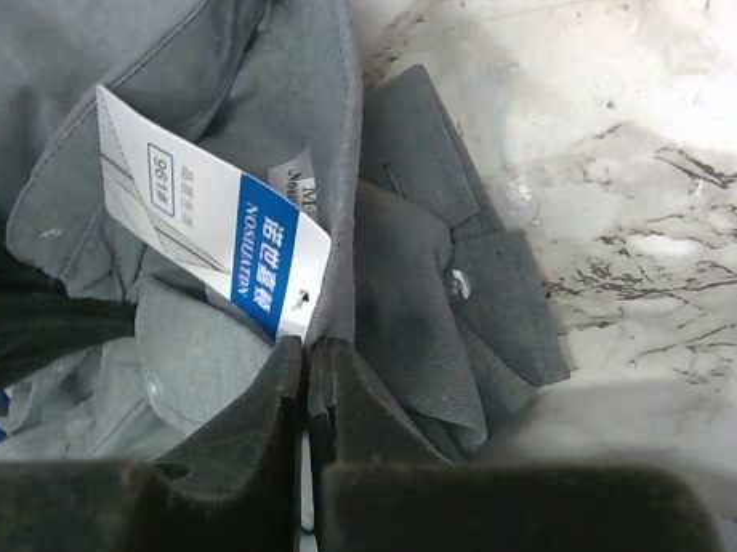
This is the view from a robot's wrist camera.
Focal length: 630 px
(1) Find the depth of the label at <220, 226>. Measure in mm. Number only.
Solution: 180
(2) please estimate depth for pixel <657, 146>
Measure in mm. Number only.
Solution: 186
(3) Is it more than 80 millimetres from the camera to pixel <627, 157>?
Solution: Yes.
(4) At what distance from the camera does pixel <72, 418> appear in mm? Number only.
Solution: 249
